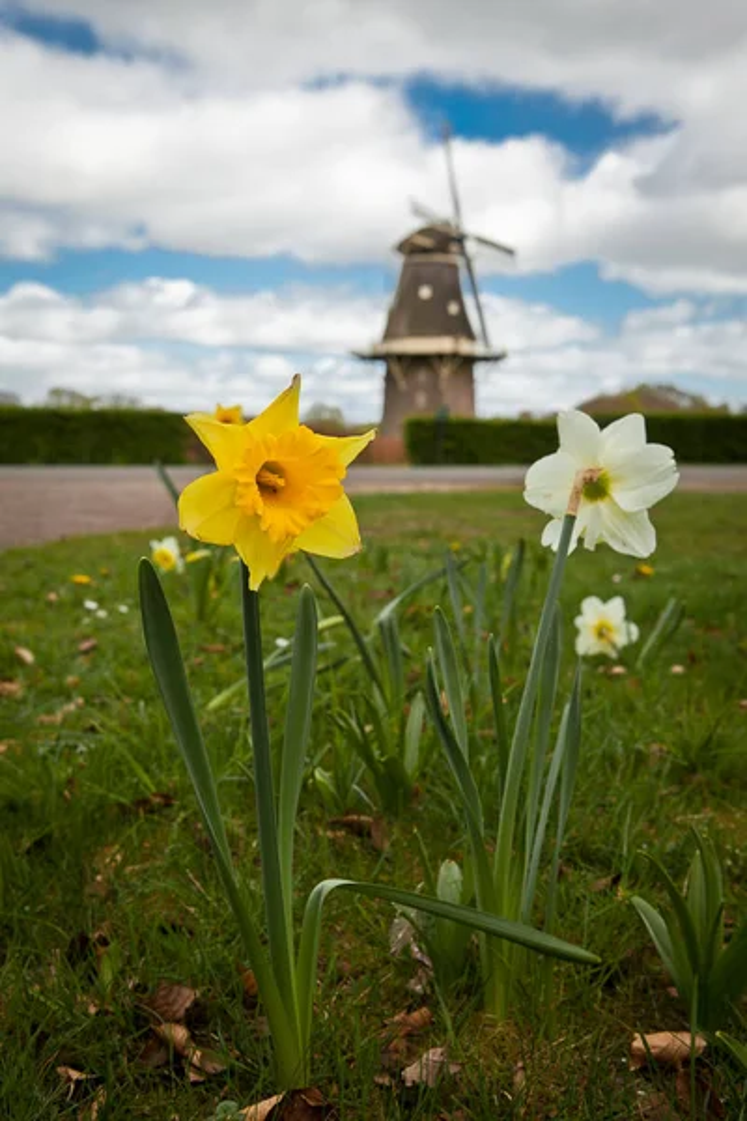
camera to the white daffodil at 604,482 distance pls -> 85 cm, roughly.
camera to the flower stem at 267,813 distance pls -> 78 cm, roughly.
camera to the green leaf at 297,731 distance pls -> 82 cm, roughly.
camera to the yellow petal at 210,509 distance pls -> 71 cm, roughly.
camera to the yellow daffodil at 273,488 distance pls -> 73 cm, roughly.
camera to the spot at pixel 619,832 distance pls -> 111 cm, roughly.
